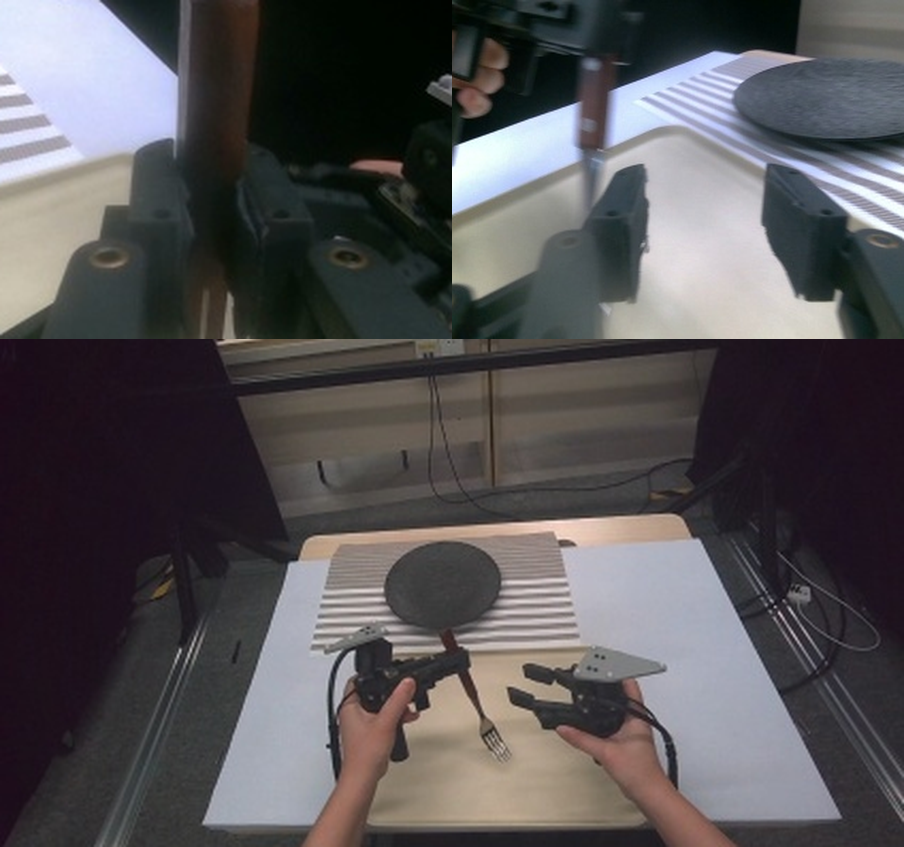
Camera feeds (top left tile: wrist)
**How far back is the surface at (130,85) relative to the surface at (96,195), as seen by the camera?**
16.4 cm

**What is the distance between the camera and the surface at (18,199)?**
26.1 cm

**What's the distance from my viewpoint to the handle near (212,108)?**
8.5 cm

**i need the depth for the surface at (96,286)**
6.5 cm

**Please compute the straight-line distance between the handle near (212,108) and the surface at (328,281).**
3.4 cm

